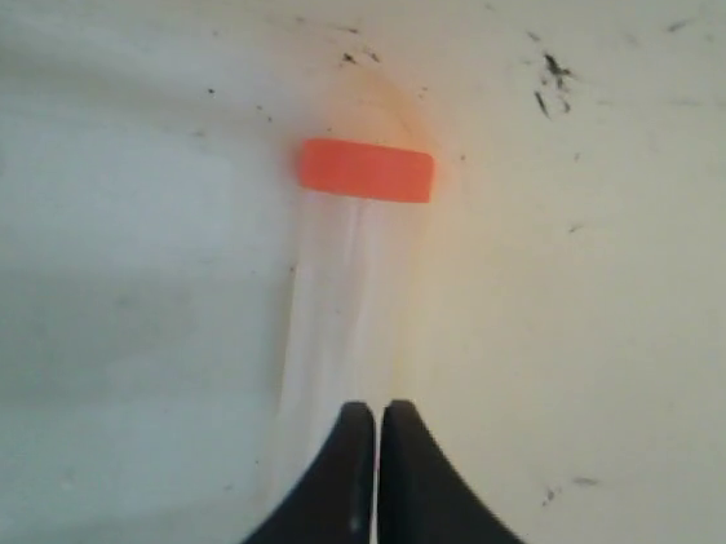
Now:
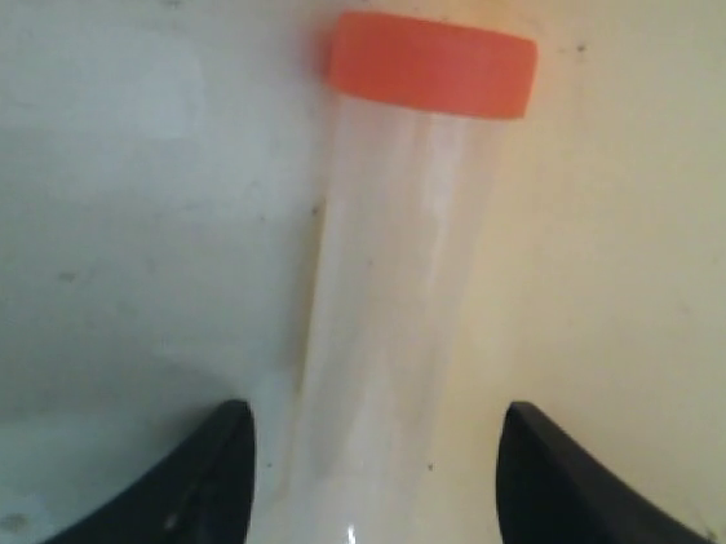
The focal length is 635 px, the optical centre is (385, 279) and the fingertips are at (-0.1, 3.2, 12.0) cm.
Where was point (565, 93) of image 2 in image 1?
[457, 186]
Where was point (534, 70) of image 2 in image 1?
[433, 173]
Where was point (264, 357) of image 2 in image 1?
[249, 383]
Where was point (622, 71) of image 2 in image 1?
[486, 170]
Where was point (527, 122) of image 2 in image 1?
[431, 204]
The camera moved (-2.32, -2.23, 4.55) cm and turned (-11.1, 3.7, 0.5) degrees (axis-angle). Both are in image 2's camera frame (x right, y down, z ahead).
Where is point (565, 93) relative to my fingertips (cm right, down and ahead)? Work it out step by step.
Match in image 1: (457, 186)
Lens distortion: small
Corrected for the turn = (457, 186) rotated by (11.1, -3.7, -0.5) degrees = (417, 55)
Parallax in x = 417 - 565 = -148 px
Pixels from centre = 417 - 385 = 32 px
Depth = (focal length * move right - pixels from centre * move ahead) / parallax = (635 * (-2.32) - 32 * 4.55) / (-148) = (-1473.2 - 145.6) / (-148) = -1618.8 / (-148) = 10.9 cm
Right of the camera = (x - centre x) * depth / focal length = (565 - 385) * 10.9 / 635 = 3.1 cm
Down from the camera = (y - centre y) * depth / focal length = (93 - 279) * 10.9 / 635 = -3.2 cm
Offset = (right, down, depth) - fingertips = (3.1, -3.2, 10.9) - (-0.1, 3.2, 12.0) = (3.2, -6.4, -1.1) cm
Is that point where the fingertips would close? no
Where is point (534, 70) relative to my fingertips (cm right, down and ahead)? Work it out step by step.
Match in image 1: (433, 173)
Lens distortion: small
Corrected for the turn = (433, 173) rotated by (11.1, -3.7, -0.5) degrees = (392, 41)
Parallax in x = 392 - 534 = -142 px
Pixels from centre = 392 - 385 = 7 px
Depth = (focal length * move right - pixels from centre * move ahead) / parallax = (635 * (-2.32) - 7 * 4.55) / (-142) = (-1473.2 - 31.85) / (-142) = -1505.05 / (-142) = 10.6 cm
Right of the camera = (x - centre x) * depth / focal length = (534 - 385) * 10.6 / 635 = 2.5 cm
Down from the camera = (y - centre y) * depth / focal length = (70 - 279) * 10.6 / 635 = -3.5 cm
Offset = (right, down, depth) - fingertips = (2.5, -3.5, 10.6) - (-0.1, 3.2, 12.0) = (2.6, -6.7, -1.4) cm
Is that point where the fingertips would close? no
